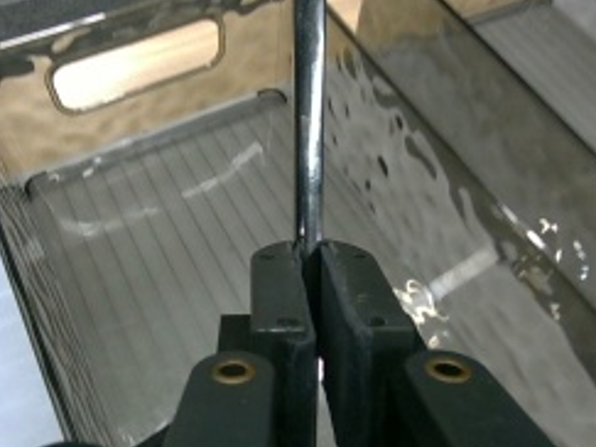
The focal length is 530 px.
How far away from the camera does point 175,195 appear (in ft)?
0.867

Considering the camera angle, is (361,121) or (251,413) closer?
(251,413)

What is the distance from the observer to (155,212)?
0.847 ft

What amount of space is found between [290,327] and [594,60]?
0.344 m

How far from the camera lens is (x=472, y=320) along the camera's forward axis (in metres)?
0.223

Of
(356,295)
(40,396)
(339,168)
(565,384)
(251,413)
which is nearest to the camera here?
(251,413)

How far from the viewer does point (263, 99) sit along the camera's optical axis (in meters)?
0.303

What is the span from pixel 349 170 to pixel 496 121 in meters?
0.071

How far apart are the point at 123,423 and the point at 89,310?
0.174 ft

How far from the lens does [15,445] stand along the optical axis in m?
0.198

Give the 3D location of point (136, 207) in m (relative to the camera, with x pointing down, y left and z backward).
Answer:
(-0.008, 0.080, -0.259)

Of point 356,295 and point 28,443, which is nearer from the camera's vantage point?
point 356,295

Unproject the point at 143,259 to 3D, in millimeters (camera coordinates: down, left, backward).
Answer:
(17, 72, -244)

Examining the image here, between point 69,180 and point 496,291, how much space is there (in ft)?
0.674

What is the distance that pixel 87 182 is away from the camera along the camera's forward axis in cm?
26.5

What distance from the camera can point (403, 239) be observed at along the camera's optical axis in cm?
24.8

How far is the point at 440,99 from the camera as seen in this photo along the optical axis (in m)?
0.265
